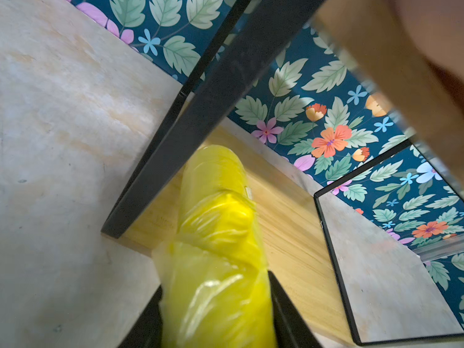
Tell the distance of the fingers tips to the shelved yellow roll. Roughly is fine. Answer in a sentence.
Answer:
That's about 3 centimeters.
